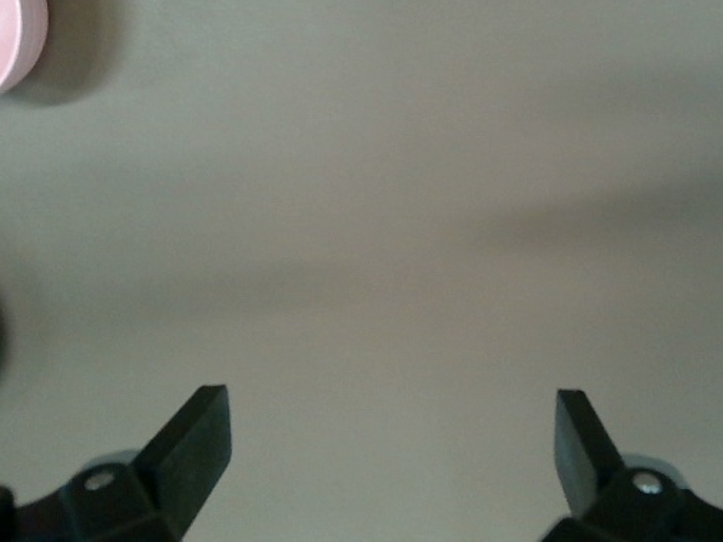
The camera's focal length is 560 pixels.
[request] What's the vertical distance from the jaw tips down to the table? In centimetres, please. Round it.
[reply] 24
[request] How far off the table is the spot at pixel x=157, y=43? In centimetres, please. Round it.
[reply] 0
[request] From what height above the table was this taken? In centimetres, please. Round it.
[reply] 38
